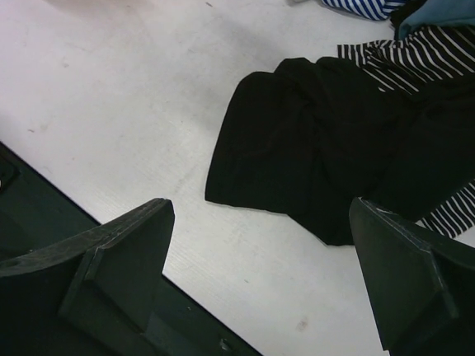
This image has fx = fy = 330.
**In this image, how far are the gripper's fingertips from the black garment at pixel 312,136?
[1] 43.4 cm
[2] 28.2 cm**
[2]

